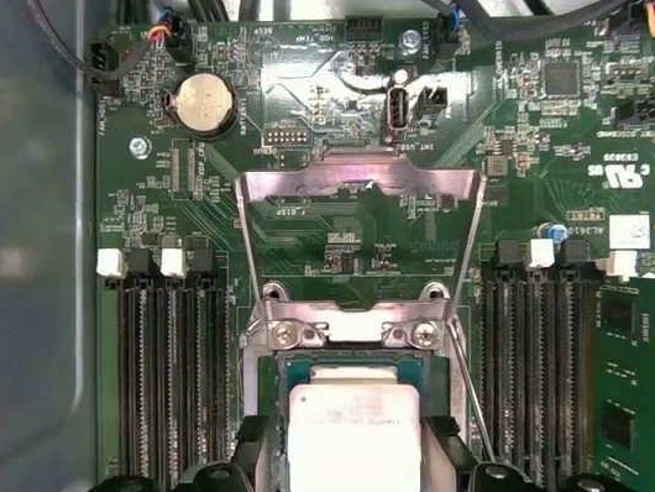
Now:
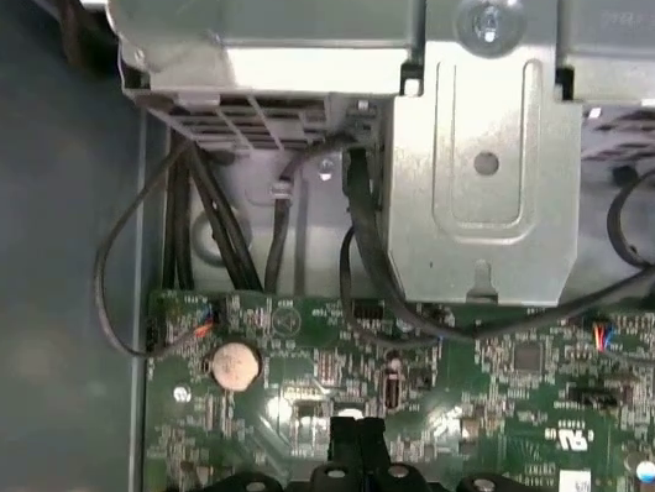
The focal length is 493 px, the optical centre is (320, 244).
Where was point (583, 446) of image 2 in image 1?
[637, 184]
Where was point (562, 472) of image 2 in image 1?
[613, 218]
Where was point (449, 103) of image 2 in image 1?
out of view
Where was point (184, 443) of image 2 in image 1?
[145, 210]
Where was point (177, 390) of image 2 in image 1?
[134, 143]
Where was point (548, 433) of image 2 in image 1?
[592, 170]
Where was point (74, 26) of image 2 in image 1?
out of view
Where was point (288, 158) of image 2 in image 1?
out of view
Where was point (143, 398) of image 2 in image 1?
[94, 161]
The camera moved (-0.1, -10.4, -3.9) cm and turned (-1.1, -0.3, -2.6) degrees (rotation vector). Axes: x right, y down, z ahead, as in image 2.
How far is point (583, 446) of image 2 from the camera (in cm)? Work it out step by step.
Match in image 1: (637, 184)
Lens distortion: small
Without the rotation = (637, 184) rotated by (1.1, 0.3, 2.6) degrees = (644, 189)
Shift in y = 189 - 446 = -257 px
Pixels from centre = 189 - 244 = -55 px
Depth = (focal length * move down - pixels from centre * move ahead) / shift = (493 * (-10.4) - (-55) * (-3.9)) / (-257) = (-5127.2 - 214.5) / (-257) = -5341.7 / (-257) = 20.8 cm
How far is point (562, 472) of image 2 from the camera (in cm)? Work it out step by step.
Match in image 1: (613, 218)
Lens distortion: small
Without the rotation = (613, 218) rotated by (1.1, 0.3, 2.6) degrees = (618, 222)
Shift in y = 222 - 472 = -250 px
Pixels from centre = 222 - 244 = -22 px
Depth = (focal length * move down - pixels from centre * move ahead) / shift = (493 * (-10.4) - (-22) * (-3.9)) / (-250) = (-5127.2 - 85.8) / (-250) = -5213 / (-250) = 20.9 cm
